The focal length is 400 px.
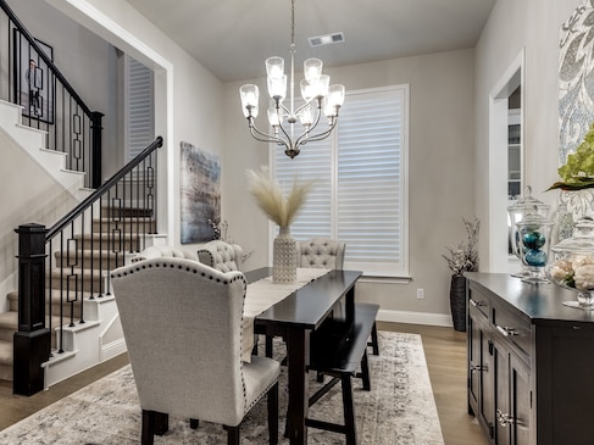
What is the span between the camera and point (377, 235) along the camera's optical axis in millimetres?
5042

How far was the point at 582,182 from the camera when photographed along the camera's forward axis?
4.58ft

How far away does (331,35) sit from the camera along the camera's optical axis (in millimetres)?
4329

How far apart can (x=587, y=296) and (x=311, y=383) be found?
194cm

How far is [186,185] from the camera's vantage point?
4466 mm

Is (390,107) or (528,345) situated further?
(390,107)

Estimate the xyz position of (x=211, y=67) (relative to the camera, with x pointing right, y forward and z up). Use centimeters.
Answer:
(-112, 508, 200)

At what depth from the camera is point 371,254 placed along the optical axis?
505 centimetres

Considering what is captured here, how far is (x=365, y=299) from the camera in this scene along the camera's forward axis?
5.01 m

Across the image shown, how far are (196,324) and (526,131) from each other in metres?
2.65

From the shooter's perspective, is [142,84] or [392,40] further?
[142,84]

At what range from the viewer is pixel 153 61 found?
3.99 meters

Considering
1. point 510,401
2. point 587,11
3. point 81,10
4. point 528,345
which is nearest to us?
point 528,345

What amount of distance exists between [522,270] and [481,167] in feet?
7.49

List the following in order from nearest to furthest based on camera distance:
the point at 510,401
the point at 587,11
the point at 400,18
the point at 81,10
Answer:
the point at 510,401 < the point at 587,11 < the point at 81,10 < the point at 400,18

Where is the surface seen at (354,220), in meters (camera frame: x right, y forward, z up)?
(0.71, 5.10, 0.03)

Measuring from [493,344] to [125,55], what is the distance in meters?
5.84

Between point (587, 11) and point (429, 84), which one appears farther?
point (429, 84)

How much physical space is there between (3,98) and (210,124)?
7.75ft

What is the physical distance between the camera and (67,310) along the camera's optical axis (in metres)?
3.35

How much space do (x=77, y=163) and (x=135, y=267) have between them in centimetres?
433

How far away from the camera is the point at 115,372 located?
9.94ft

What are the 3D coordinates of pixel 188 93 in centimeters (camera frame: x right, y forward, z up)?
(-131, 465, 154)
